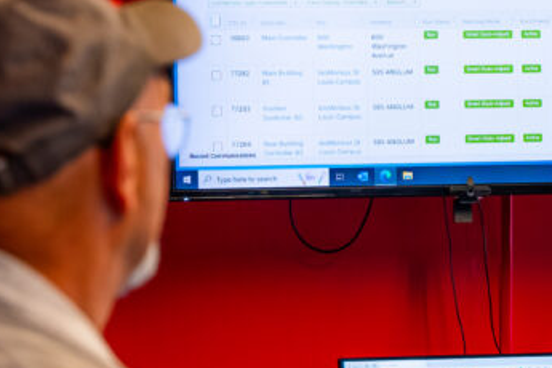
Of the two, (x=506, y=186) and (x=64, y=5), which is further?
(x=506, y=186)

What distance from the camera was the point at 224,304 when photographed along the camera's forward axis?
296cm

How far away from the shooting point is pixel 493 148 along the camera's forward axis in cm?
281

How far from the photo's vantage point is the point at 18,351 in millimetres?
1016

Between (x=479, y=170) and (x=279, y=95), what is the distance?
47cm

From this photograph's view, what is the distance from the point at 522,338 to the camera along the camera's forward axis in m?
3.03

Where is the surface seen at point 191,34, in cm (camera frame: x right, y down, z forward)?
(-8, -15, 128)

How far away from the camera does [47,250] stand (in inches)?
45.1

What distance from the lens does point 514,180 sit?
9.22ft

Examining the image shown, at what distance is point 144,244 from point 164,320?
1.66 metres

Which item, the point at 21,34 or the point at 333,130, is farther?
the point at 333,130

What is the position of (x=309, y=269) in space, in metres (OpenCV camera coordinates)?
(0.08, 0.20, 2.98)

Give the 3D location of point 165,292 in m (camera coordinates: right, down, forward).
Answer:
(-0.25, 0.25, 2.95)

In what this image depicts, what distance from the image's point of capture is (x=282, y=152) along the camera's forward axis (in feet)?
9.03

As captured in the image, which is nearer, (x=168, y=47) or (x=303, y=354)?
(x=168, y=47)

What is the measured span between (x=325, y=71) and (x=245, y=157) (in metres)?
0.25

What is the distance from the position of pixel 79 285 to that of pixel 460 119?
1733 mm

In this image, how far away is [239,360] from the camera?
294 centimetres

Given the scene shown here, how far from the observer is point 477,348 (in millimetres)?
3016

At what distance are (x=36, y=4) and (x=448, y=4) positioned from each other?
180 cm

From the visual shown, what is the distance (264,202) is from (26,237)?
1865 mm
